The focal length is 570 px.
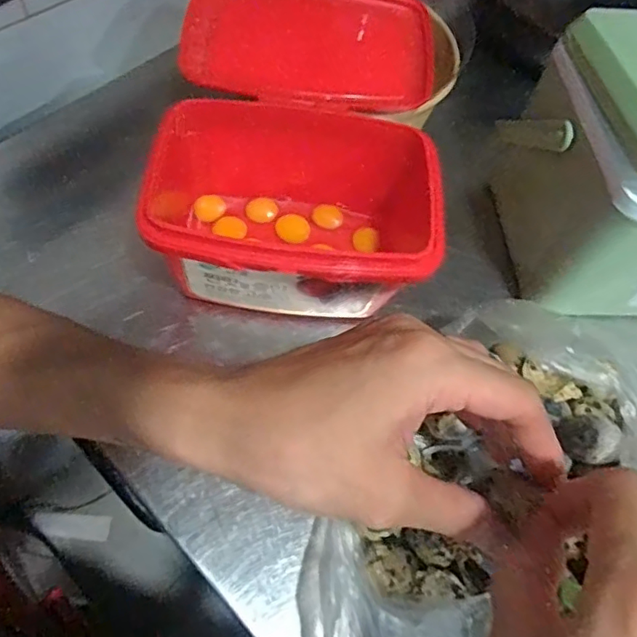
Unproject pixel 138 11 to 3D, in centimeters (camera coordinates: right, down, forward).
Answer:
(-15.0, -25.5, 43.2)

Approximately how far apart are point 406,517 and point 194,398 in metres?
0.095

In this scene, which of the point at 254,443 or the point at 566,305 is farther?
the point at 566,305

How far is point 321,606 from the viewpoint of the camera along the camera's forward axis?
0.967ft

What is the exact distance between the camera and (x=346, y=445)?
0.224 meters

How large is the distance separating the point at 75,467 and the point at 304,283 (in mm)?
870

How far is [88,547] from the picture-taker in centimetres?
101.0

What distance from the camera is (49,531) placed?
0.996m

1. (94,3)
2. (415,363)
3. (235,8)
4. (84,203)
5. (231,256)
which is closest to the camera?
(415,363)

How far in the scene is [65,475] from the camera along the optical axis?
100.6cm

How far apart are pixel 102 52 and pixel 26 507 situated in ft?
2.747

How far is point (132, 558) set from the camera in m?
1.019

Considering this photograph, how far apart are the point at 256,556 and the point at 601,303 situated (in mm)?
252

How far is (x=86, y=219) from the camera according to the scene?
19.58 inches

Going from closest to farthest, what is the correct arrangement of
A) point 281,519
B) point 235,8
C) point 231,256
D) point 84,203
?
point 231,256 → point 281,519 → point 235,8 → point 84,203

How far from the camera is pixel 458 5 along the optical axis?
0.527m

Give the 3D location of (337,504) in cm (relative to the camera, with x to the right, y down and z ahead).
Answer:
(0.6, 7.0, 22.8)

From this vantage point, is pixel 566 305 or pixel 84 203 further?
pixel 84 203

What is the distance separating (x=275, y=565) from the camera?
11.92 inches

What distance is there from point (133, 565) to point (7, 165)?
2.640 feet

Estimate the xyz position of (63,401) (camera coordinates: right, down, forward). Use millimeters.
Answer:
(-120, 38, 262)

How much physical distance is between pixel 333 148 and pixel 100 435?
0.715ft

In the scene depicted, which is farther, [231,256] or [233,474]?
[231,256]
